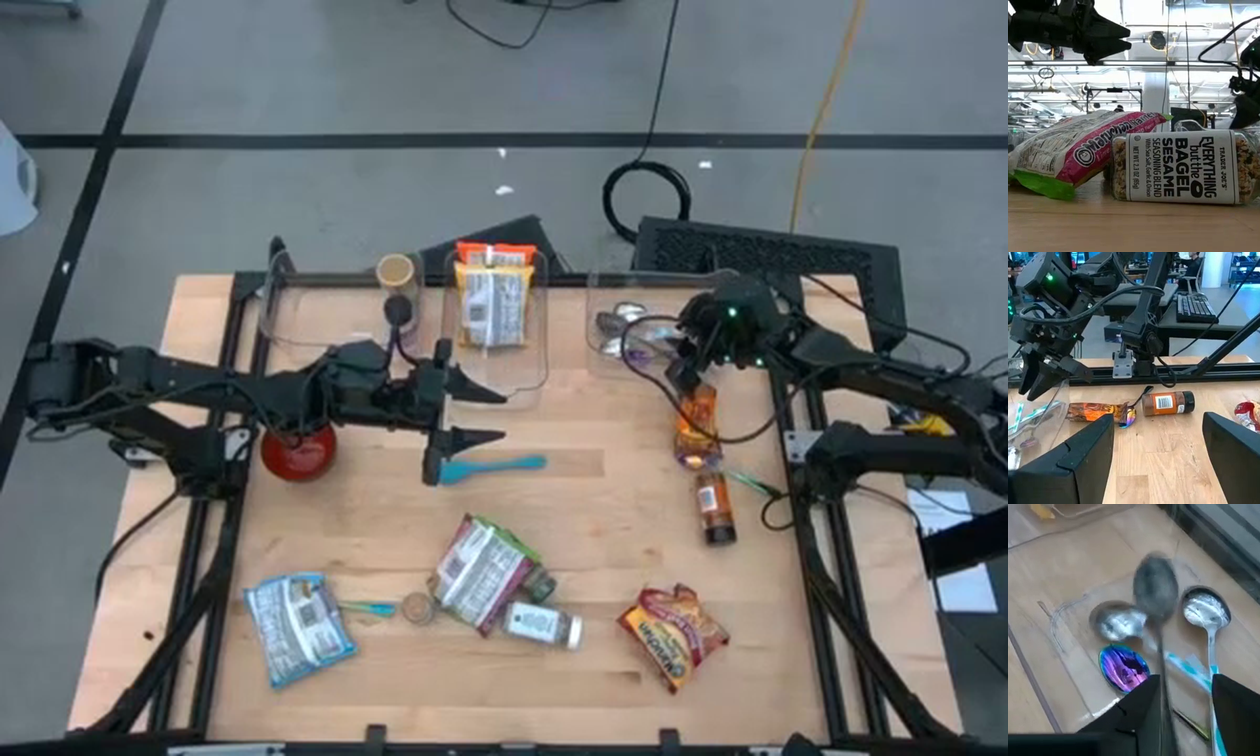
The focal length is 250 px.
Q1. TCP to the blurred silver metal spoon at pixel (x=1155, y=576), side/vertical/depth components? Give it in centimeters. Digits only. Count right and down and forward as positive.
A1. -1.7, -3.3, 13.1

